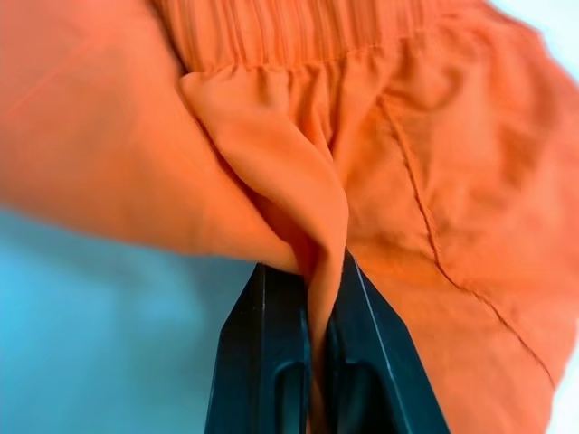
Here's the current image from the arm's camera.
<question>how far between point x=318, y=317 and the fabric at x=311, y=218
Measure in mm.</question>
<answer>~18 millimetres</answer>
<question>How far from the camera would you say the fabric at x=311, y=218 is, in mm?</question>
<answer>~67 millimetres</answer>
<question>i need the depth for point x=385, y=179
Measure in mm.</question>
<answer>~98 millimetres</answer>
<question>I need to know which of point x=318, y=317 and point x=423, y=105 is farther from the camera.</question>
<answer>point x=423, y=105</answer>
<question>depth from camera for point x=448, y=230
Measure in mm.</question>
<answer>~101 millimetres</answer>
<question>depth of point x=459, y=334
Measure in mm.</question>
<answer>~96 millimetres</answer>
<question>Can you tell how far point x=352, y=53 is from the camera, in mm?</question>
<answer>~99 millimetres</answer>
